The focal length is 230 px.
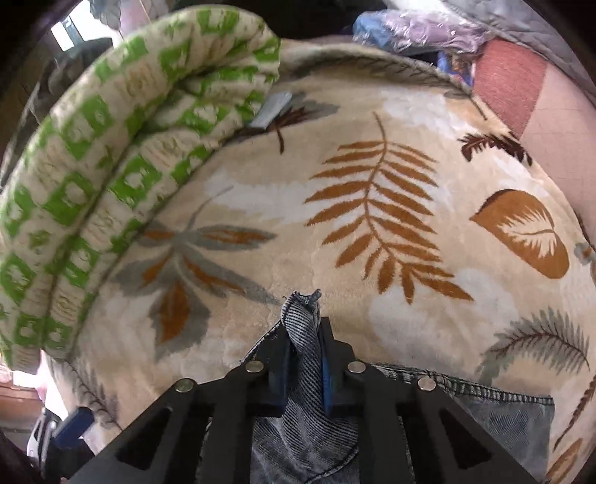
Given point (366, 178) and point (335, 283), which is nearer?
point (335, 283)

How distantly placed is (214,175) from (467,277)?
0.237m

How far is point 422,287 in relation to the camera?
0.481 feet

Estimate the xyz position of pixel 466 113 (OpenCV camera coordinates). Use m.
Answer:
(0.211, -0.190, 0.188)

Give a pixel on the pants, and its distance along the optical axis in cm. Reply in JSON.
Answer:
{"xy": [302, 372], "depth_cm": 10.0}

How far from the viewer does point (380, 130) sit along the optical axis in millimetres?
193

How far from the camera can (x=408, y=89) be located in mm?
200

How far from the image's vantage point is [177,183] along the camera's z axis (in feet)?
0.609

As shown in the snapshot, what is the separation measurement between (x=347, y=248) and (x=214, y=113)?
6.93 inches

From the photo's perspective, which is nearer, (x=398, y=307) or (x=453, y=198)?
(x=398, y=307)

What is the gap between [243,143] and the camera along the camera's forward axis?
0.201 meters

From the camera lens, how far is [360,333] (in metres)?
0.141

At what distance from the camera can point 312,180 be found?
180 mm

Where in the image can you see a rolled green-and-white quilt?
[97, 179]

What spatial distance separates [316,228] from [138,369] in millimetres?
185

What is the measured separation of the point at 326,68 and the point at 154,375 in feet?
1.208

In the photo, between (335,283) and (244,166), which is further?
(244,166)

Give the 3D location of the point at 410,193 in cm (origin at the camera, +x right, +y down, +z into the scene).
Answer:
(9.1, -5.7, 17.1)

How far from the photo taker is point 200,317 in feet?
0.493

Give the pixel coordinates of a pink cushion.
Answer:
[510,82]
